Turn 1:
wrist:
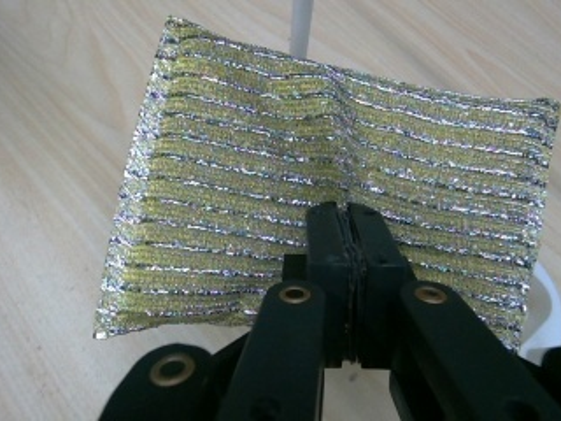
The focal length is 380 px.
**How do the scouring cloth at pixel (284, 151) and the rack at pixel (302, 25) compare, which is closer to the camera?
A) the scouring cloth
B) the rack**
A

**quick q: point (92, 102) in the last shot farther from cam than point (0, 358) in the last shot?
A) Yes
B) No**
A

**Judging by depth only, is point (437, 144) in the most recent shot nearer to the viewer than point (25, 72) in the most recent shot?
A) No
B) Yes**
B

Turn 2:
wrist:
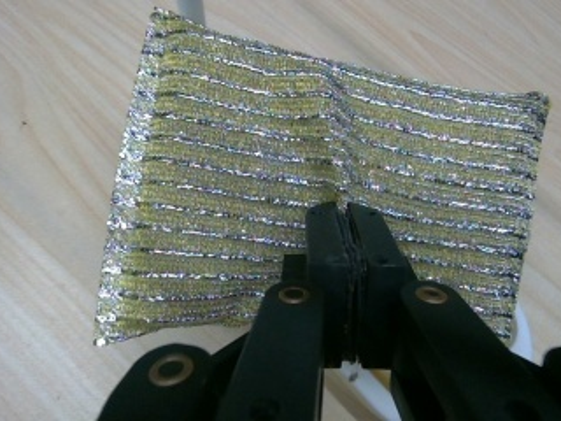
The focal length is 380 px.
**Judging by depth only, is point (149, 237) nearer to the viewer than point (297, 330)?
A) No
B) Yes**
A

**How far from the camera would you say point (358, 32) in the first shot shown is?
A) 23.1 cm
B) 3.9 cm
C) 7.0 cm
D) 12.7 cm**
A

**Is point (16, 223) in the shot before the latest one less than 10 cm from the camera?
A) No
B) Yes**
A

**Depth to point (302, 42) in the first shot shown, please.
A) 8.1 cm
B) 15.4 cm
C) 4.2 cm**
B

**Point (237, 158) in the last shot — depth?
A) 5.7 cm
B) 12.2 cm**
B

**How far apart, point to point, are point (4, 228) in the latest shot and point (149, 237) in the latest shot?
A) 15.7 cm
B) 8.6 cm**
B

